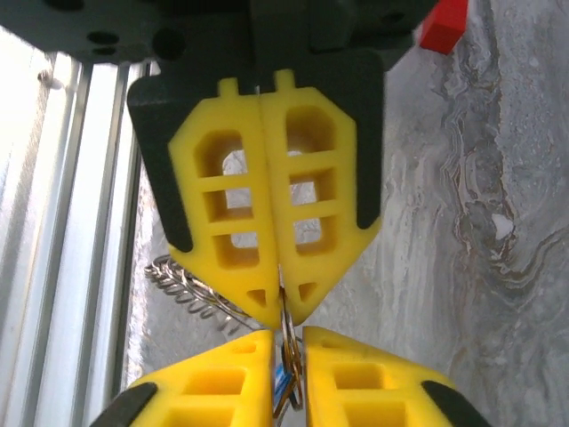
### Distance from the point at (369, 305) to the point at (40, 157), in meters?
Approximately 0.275 m

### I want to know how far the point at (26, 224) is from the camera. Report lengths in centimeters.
Approximately 25.0 cm

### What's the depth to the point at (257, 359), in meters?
Approximately 0.073 m

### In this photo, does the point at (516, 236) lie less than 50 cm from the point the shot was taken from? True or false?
True

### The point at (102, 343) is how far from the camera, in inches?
Approximately 9.1 in

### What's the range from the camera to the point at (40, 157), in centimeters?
Approximately 26.6 cm

